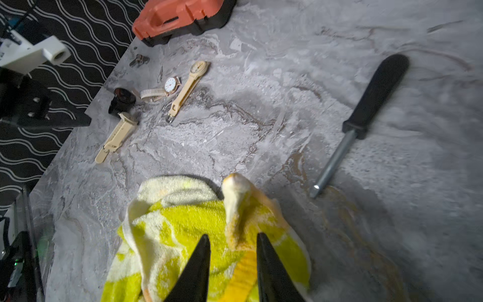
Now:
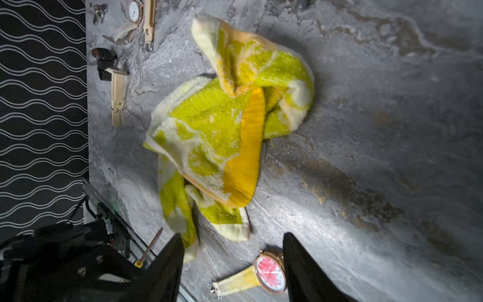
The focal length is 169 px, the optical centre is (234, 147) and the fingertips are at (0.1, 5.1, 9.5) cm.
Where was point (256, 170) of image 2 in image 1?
out of view
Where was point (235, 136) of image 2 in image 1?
[219, 288]
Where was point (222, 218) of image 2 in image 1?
out of view
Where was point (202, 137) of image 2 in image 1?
[183, 253]
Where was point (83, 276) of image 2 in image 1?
out of view
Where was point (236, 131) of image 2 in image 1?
[222, 284]
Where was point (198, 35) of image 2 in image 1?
[229, 190]
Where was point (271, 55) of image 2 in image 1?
[281, 235]
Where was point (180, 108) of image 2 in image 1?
[174, 210]
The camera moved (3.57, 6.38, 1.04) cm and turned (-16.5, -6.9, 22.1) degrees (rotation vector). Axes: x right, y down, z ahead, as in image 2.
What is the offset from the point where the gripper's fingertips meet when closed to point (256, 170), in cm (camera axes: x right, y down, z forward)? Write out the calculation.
Match in image 1: out of view, so can't triangulate
Estimated depth ~ 15.7 cm
Right of the camera = (x - centre x) * depth / focal length = (256 - 234) * 15.7 / 169 = 2.0 cm
Down from the camera = (y - centre y) * depth / focal length = (170 - 147) * 15.7 / 169 = 2.1 cm
From the fingertips = (right, down, depth) - fingertips = (2.0, 2.1, 15.7) - (0.1, 5.1, 9.5) = (1.9, -3.0, 6.2) cm
Would the fingertips close on that exact spot? no
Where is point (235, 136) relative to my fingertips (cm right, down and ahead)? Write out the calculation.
Match in image 1: (219, 288)
Lens distortion: small, but non-square pixels can throw off triangulation
Estimated depth ~ 14.3 cm
Right of the camera = (x - centre x) * depth / focal length = (235 - 234) * 14.3 / 169 = 0.1 cm
Down from the camera = (y - centre y) * depth / focal length = (136 - 147) * 14.3 / 169 = -0.9 cm
From the fingertips = (right, down, depth) - fingertips = (0.1, -0.9, 14.3) - (0.1, 5.1, 9.5) = (0.0, -6.0, 4.8) cm
Would the fingertips close on that exact spot? no
